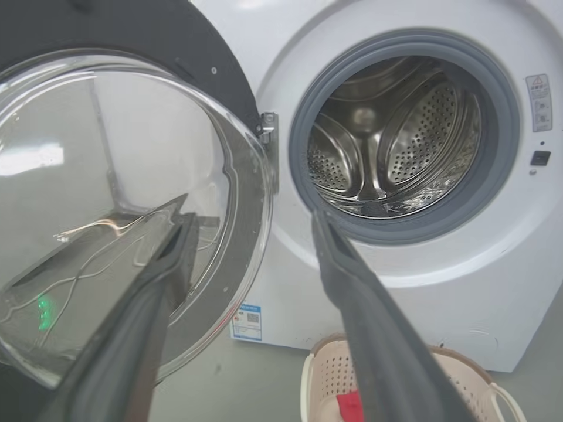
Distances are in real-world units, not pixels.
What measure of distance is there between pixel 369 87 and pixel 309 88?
1.287ft

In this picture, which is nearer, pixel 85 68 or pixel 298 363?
pixel 85 68

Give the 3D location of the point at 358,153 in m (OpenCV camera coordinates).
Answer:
(0.219, -0.166, 0.843)

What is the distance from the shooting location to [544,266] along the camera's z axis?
0.492 metres

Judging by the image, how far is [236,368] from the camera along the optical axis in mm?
648

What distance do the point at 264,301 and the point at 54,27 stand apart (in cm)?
55.1

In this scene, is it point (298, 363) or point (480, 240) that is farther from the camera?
point (298, 363)

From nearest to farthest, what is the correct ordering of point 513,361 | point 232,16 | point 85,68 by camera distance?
point 85,68, point 232,16, point 513,361

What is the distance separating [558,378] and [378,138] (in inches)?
26.77

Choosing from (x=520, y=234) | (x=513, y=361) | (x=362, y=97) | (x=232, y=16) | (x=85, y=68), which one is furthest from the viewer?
(x=362, y=97)

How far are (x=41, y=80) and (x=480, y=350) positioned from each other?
78.9 cm

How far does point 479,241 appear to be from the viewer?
1.662 feet

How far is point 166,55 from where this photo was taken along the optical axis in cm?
26.7

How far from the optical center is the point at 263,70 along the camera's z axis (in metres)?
0.419

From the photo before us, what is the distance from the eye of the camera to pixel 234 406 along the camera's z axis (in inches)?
22.62

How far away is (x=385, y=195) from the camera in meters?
0.893

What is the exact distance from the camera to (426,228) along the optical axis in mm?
512

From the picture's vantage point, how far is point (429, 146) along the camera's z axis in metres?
0.823

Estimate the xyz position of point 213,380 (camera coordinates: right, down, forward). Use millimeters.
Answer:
(-149, 370, 623)

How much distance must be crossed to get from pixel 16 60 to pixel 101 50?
62 mm

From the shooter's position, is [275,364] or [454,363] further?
[275,364]

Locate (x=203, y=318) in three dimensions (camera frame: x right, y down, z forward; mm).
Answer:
(-97, 133, 353)

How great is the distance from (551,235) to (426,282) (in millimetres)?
200
